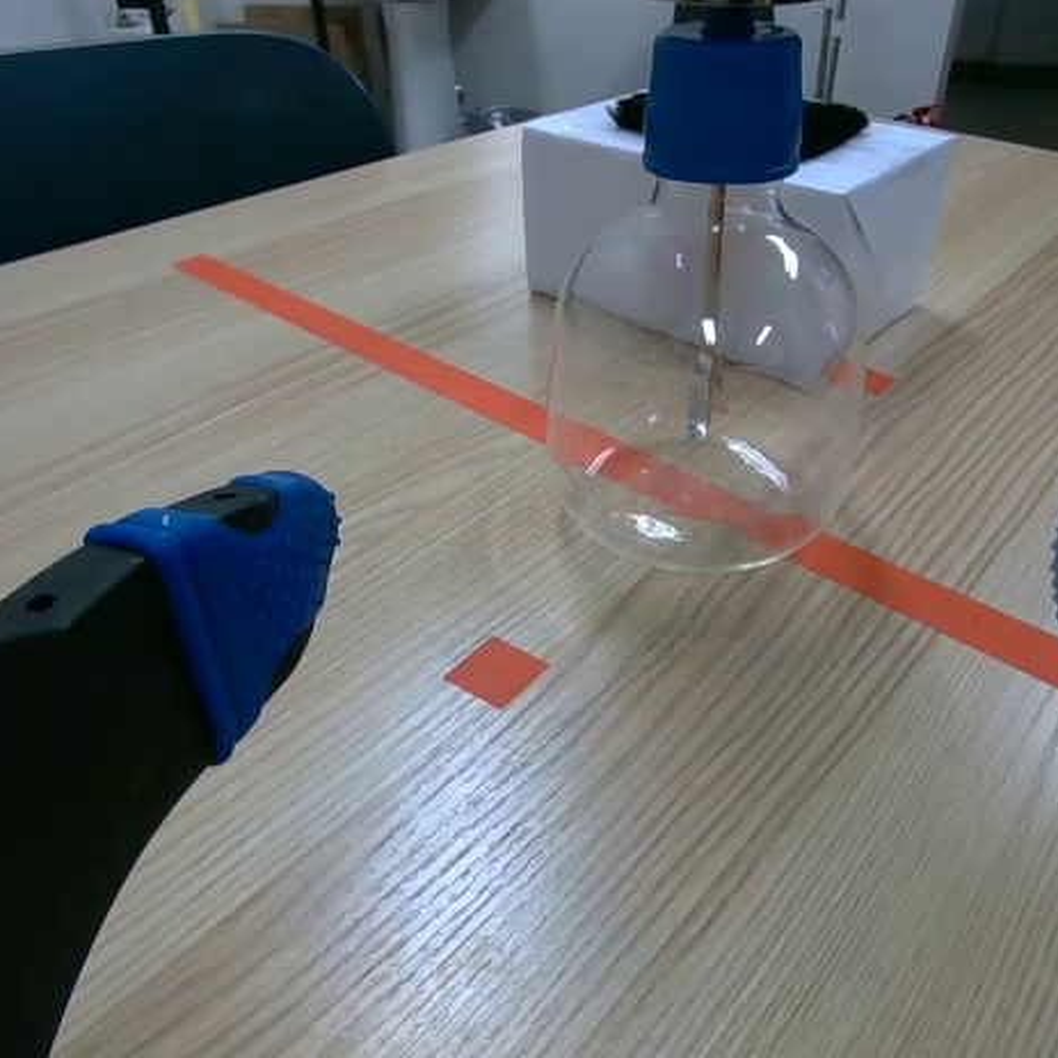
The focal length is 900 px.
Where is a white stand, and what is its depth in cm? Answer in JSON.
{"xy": [421, 53], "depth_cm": 214.6}
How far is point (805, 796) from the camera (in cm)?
20.9
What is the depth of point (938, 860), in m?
0.20
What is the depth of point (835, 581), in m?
0.27
